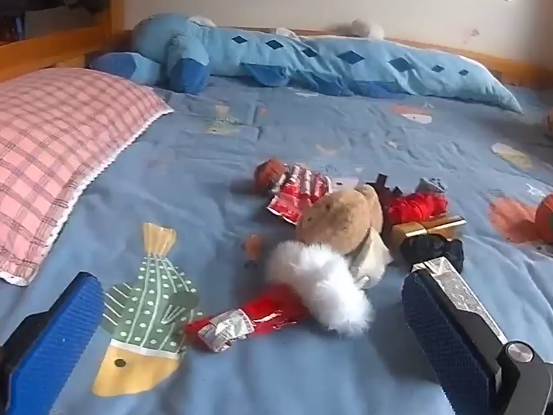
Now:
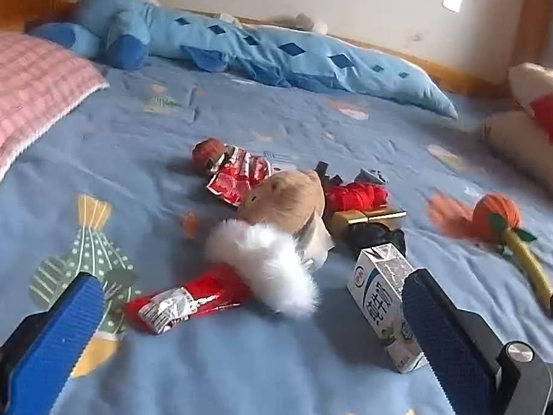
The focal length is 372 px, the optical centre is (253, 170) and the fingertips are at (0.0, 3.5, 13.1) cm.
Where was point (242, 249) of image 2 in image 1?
[297, 270]
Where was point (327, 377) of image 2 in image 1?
[376, 392]
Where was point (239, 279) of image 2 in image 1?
[296, 299]
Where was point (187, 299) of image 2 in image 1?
[244, 320]
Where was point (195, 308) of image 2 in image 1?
[251, 328]
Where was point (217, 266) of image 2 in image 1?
[275, 287]
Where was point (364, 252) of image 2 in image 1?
[416, 268]
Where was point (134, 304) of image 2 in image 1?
[195, 325]
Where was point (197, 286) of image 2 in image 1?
[255, 307]
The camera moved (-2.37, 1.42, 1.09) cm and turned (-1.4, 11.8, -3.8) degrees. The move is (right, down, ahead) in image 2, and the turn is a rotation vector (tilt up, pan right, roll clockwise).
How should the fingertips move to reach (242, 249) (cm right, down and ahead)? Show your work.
Match in image 1: (297, 270)
Lens distortion: small
Without the rotation = (297, 270) rotated by (1.4, -11.8, 3.8) degrees = (214, 260)
Disparity in x = 214 − 242 = -28 px
Pixels from centre = 214 − 253 = -39 px
Depth = (focal length × move right − pixels from centre × move ahead) ÷ disparity = (372 × (-2.37) − (-39) × 1.09) ÷ (-28) = (-881.64 − (-42.51)) ÷ (-28) = -839.13 ÷ (-28) = 30.0 cm
Right of the camera = (x − centre x) × depth ÷ focal length = (242 − 253) × 30.0 ÷ 372 = -0.9 cm
Down from the camera = (y − centre y) × depth ÷ focal length = (249 − 170) × 30.0 ÷ 372 = 6.4 cm
Offset = (right, down, depth) − fingertips = (-0.9, 6.4, 30.0) − (0.0, 3.5, 13.1) = (-0.9, 2.9, 16.9) cm
Is that point where the fingertips would close? no
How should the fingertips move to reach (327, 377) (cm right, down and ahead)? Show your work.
Match in image 1: (376, 392)
Lens distortion: too large to triangulate
Depth ≈ 25.3 cm
Right of the camera ≈ 5.8 cm
Down from the camera ≈ 16.0 cm
Offset = (right, down, depth) − fingertips = (5.8, 16.0, 25.3) − (0.0, 3.5, 13.1) = (5.8, 12.5, 12.2) cm
Is that point where the fingertips would close? no
